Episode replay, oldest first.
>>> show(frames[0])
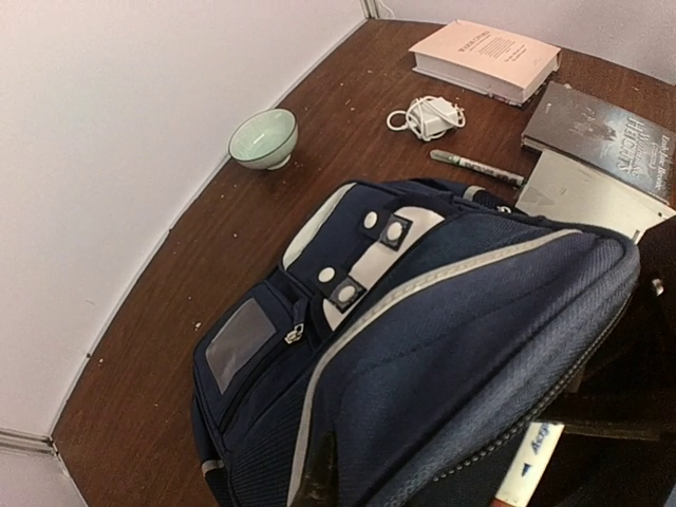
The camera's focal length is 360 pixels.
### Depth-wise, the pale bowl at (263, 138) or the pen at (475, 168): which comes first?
the pen

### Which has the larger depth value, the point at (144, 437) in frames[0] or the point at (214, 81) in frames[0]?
the point at (214, 81) in frames[0]

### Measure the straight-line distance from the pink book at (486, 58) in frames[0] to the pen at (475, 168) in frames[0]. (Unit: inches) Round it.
roughly 8 inches

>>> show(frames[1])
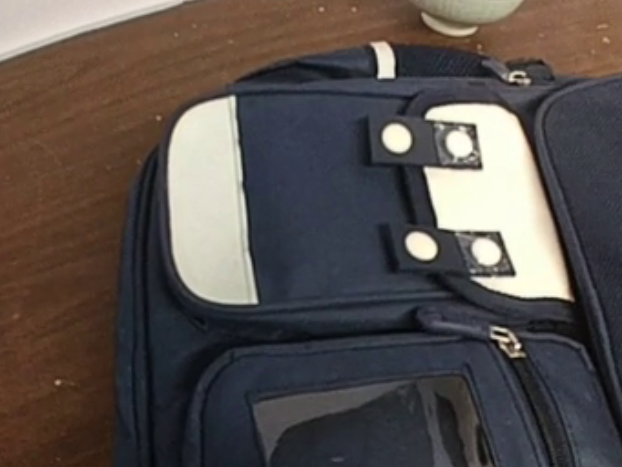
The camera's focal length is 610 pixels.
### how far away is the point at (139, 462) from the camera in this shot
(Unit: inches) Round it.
roughly 8 inches

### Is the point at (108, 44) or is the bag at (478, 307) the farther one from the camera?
the point at (108, 44)

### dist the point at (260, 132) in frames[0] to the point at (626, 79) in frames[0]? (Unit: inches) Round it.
roughly 26 inches

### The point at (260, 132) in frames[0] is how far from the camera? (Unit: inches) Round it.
roughly 21 inches

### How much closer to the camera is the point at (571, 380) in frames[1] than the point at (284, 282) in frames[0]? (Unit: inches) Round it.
4 inches

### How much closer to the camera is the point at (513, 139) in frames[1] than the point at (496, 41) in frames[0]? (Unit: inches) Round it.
8 inches

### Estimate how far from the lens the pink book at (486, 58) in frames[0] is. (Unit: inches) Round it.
roughly 18 inches

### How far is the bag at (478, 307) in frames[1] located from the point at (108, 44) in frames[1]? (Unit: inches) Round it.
roughly 14 inches

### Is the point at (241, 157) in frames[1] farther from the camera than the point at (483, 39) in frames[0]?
nope

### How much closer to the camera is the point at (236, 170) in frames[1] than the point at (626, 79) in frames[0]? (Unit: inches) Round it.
6 inches

